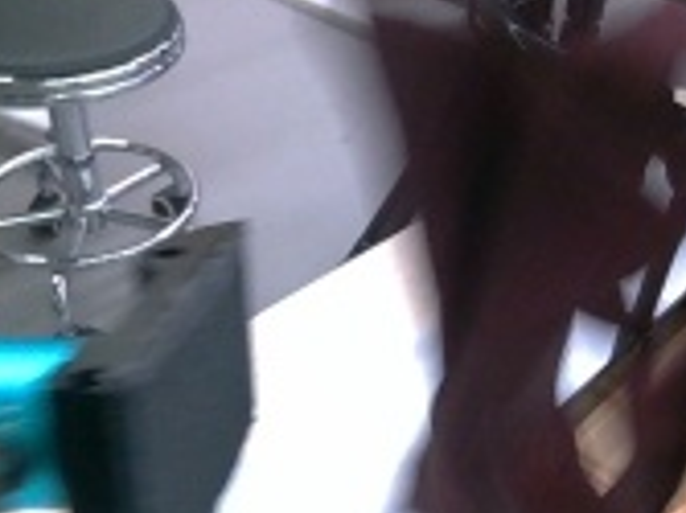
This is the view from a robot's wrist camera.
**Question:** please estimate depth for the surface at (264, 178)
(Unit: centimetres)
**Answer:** 164.8cm

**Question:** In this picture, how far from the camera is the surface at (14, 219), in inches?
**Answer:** 52.2in

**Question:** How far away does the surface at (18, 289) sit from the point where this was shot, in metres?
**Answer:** 1.357m

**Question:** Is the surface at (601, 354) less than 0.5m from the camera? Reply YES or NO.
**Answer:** YES

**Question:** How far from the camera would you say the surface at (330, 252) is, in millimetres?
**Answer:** 1486mm

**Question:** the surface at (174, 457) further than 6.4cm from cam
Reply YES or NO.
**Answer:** YES

